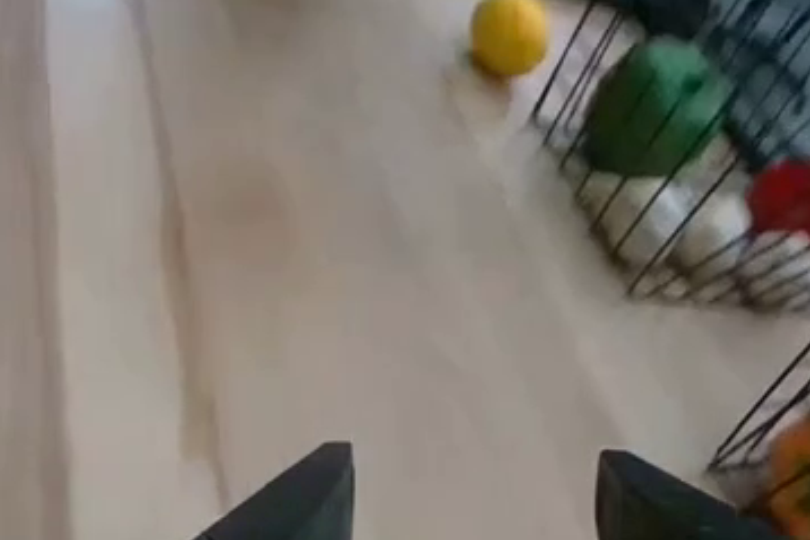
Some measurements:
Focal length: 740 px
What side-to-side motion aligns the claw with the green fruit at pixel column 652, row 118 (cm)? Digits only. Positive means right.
13.3
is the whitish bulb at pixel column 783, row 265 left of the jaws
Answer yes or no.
No.
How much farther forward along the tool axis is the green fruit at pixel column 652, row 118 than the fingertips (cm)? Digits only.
37.1
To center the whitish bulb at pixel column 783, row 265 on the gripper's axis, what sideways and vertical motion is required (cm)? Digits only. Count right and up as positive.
[22.0, -5.4]
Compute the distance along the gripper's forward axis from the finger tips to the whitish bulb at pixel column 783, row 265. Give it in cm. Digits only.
35.2
